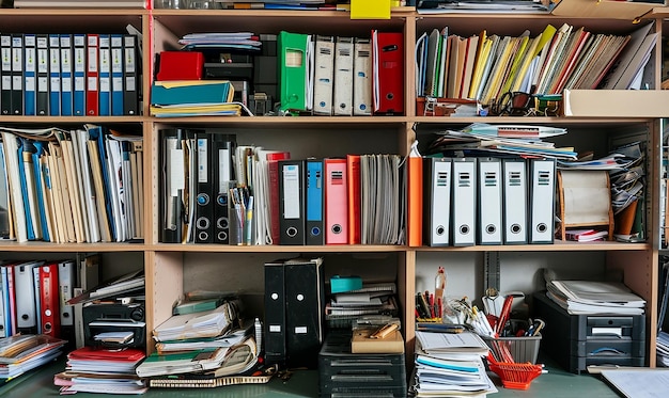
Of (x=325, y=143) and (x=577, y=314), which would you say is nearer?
(x=577, y=314)

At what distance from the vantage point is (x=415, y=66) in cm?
169

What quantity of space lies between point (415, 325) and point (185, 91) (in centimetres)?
113

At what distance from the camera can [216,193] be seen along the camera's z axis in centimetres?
174

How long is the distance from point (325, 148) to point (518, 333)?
1045 millimetres

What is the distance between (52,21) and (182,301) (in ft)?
3.76

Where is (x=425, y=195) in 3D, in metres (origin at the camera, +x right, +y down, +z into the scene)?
(0.31, -0.01, 1.68)

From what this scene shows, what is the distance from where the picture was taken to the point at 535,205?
166 centimetres

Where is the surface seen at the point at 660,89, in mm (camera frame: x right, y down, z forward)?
(1166, -393, 1745)

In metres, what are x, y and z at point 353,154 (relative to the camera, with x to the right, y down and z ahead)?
(0.08, -0.19, 2.06)

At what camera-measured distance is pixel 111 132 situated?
1.76m

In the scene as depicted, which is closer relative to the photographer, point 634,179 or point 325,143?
point 634,179

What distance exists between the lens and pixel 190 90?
65.7 inches

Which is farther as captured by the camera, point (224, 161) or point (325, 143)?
point (325, 143)

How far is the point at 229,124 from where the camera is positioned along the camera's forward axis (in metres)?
1.80

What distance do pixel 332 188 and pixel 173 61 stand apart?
2.35 feet

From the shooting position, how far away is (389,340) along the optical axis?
5.07 feet

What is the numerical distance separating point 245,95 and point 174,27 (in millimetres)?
388

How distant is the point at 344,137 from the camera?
2.05 meters

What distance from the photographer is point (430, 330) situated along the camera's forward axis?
5.61 feet

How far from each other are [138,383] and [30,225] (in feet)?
2.38
